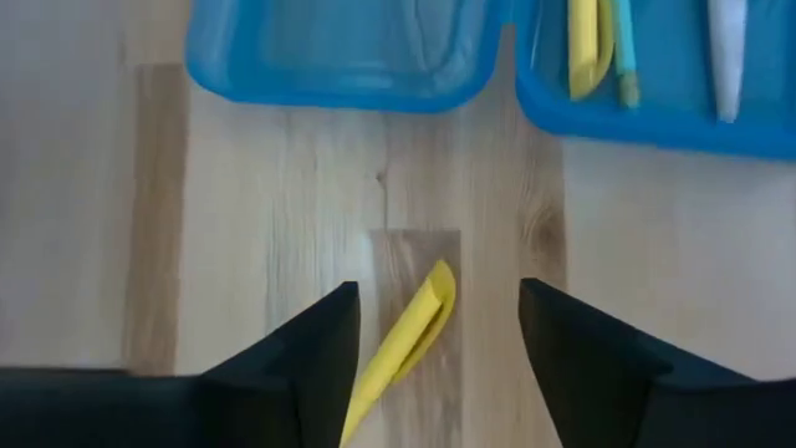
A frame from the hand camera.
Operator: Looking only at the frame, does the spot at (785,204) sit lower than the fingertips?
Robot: No.
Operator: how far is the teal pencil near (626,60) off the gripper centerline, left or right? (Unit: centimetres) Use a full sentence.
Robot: To line the gripper up with the teal pencil near (626,60), it needs to move 8.4 centimetres to the right.
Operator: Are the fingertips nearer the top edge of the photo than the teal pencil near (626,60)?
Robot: No.
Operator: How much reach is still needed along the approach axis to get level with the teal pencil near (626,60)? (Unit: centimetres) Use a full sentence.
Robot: The forward distance from the fingertips along the gripper's axis to the teal pencil near (626,60) is 8.7 centimetres.
